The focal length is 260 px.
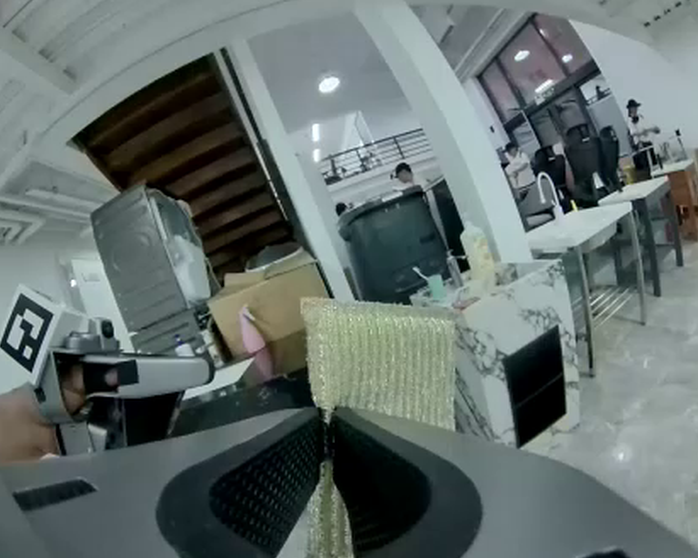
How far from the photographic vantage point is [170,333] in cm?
128.2

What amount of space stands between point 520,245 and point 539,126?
19.245 ft

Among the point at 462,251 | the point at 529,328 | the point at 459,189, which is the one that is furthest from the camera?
the point at 462,251

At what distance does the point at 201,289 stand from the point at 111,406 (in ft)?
4.78

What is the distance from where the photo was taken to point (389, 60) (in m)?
1.32

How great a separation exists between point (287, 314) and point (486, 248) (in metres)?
0.96

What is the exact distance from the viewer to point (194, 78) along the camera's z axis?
1.38m

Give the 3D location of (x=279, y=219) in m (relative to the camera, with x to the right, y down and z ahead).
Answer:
(-0.772, -0.664, 2.753)

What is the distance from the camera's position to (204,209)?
2241 mm

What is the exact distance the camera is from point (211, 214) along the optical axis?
8.022 feet

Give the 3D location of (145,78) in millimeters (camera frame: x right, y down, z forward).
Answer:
(-1258, -1269, 1088)

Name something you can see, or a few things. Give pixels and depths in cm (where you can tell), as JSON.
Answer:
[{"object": "marble-patterned sink counter", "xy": [515, 338], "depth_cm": 77.0}, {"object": "gold mesh scrubber", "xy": [381, 363]}]

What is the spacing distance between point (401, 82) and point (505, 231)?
1076 millimetres

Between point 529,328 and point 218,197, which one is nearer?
point 529,328

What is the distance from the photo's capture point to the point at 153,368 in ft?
0.54

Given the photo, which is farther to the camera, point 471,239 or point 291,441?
point 471,239

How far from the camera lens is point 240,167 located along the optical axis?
2.11 meters

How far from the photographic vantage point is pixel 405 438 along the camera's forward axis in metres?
0.08
